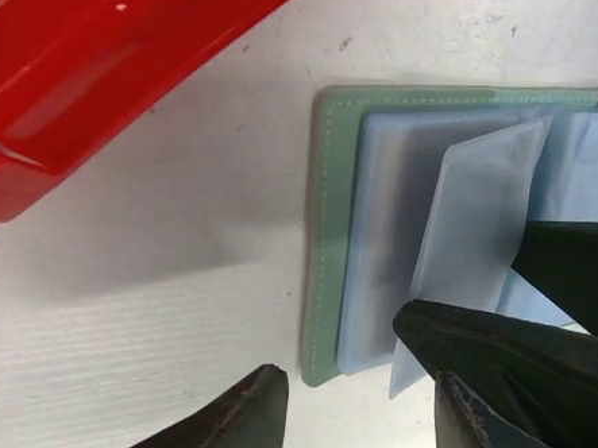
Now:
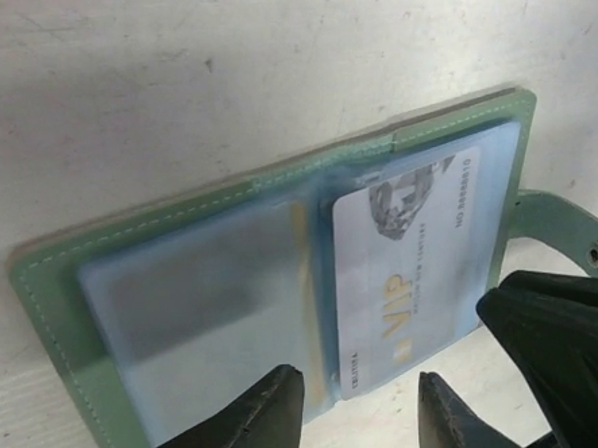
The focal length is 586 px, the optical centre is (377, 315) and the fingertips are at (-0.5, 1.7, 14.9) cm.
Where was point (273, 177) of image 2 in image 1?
[509, 95]
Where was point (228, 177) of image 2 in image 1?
[481, 85]
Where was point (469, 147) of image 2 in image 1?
out of view
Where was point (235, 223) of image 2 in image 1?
[477, 122]
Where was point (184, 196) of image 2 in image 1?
[448, 88]
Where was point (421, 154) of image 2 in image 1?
out of view
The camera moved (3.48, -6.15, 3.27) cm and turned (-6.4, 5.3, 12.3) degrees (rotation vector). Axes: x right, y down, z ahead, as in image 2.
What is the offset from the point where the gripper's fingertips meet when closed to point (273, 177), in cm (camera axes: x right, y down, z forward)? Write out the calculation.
Same point in image 1: (509, 95)
Lens distortion: small
Corrected for the turn = (509, 95) rotated by (6.4, -5.3, -12.3) degrees = (400, 2)
Parallax in y = 2 - 177 = -175 px
Pixels from centre = 2 - 315 = -313 px
Depth = (focal length · move down - pixels from centre · move ahead) / parallax = (586 · (-6.15) - (-313) · 3.27) / (-175) = (-3603.9 - (-1023.51)) / (-175) = -2580.39 / (-175) = 14.7 cm
Right of the camera = (x - centre x) · depth / focal length = (273 - 377) · 14.7 / 586 = -2.6 cm
Down from the camera = (y - centre y) · depth / focal length = (177 - 315) · 14.7 / 586 = -3.5 cm
Offset = (right, down, depth) - fingertips = (-2.6, -3.5, 14.7) - (-0.5, 1.7, 14.9) = (-2.1, -5.2, -0.2) cm
If I closed now, would that point be between the fingertips? no
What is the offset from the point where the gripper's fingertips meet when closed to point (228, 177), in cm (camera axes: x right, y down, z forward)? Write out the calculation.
Same point in image 1: (481, 85)
Lens distortion: small
Corrected for the turn = (481, 85) rotated by (6.4, -5.3, -12.3) degrees = (370, -4)
Parallax in y = -4 - 177 = -181 px
Pixels from centre = -4 - 315 = -319 px
Depth = (focal length · move down - pixels from centre · move ahead) / parallax = (586 · (-6.15) - (-319) · 3.27) / (-181) = (-3603.9 - (-1043.13)) / (-181) = -2560.77 / (-181) = 14.1 cm
Right of the camera = (x - centre x) · depth / focal length = (228 - 377) · 14.1 / 586 = -3.6 cm
Down from the camera = (y - centre y) · depth / focal length = (177 - 315) · 14.1 / 586 = -3.3 cm
Offset = (right, down, depth) - fingertips = (-3.6, -3.3, 14.1) - (-0.5, 1.7, 14.9) = (-3.1, -5.0, -0.8) cm
If I closed now, would that point be between the fingertips? no
